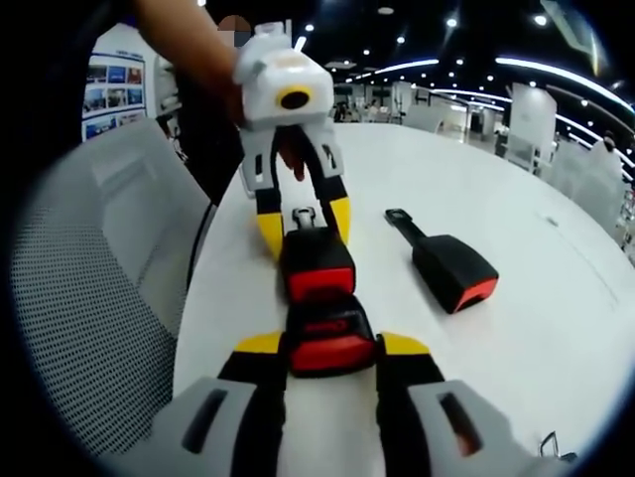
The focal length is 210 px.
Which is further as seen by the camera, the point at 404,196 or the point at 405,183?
the point at 405,183

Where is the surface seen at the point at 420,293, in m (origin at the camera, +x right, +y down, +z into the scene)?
(0.076, 0.039, 0.153)

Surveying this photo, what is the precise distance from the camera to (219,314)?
0.14 metres

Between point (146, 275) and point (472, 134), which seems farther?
point (472, 134)

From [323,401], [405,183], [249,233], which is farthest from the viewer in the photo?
[405,183]

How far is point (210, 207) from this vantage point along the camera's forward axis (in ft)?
0.95

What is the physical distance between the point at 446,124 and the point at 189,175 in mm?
6338

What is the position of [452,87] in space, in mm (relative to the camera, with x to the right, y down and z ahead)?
(3622, -4428, 3860)

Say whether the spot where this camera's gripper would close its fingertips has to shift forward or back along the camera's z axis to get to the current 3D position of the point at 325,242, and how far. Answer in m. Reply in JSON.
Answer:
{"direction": "forward", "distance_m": 0.039}

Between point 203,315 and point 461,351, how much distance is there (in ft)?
0.63

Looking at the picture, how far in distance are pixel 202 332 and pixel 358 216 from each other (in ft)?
0.68

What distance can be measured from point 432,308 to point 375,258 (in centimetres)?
7.0

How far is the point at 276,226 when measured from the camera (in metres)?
0.17

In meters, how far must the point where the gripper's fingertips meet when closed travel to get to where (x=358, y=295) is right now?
0.04

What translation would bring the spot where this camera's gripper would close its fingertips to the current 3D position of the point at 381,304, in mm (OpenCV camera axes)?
(38, -17, 22)

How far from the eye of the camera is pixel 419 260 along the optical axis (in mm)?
168

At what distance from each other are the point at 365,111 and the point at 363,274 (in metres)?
6.04

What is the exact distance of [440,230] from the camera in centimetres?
22.3

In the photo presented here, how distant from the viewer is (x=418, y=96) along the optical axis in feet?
14.76

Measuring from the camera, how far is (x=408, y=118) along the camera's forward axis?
1.39 m

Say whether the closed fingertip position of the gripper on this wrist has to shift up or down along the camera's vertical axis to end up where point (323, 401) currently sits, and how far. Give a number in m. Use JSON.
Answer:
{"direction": "down", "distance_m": 0.026}

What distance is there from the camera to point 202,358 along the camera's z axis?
11.0cm

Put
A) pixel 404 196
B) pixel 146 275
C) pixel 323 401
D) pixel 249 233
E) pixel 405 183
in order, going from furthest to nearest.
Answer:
pixel 405 183
pixel 404 196
pixel 249 233
pixel 146 275
pixel 323 401

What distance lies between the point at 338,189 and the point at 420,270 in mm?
104

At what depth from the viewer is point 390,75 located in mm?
4391

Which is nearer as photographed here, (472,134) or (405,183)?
(405,183)

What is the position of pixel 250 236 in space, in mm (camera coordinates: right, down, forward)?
(-84, -9, 227)
